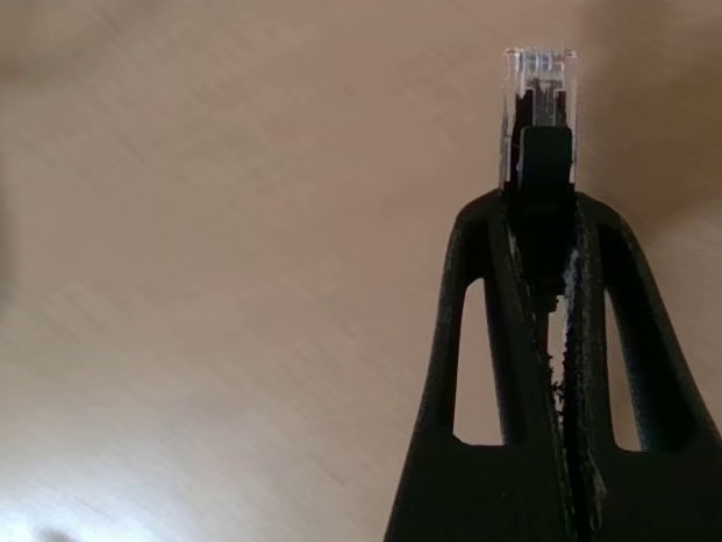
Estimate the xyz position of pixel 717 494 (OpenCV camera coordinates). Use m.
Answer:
(0.036, 0.023, 0.072)

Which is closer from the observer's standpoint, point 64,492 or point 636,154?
point 636,154

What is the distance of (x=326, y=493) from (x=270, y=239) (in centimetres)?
5.4

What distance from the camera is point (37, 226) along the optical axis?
191mm

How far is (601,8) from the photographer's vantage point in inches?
4.81

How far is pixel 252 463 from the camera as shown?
0.544 feet

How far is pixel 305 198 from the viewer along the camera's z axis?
15.3 cm

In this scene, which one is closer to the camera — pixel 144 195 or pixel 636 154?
pixel 636 154

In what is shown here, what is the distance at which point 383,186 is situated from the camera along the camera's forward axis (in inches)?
5.66

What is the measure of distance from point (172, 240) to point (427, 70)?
0.07 m

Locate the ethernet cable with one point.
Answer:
(541, 128)

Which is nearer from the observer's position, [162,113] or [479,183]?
[479,183]

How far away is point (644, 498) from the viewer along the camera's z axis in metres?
0.07

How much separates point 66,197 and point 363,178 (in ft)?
0.26

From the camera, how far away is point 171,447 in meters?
0.18

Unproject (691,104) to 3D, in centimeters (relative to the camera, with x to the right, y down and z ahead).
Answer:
(5.4, -2.8, 11.6)

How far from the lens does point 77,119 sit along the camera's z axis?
0.18m

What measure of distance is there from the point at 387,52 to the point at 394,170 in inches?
0.88
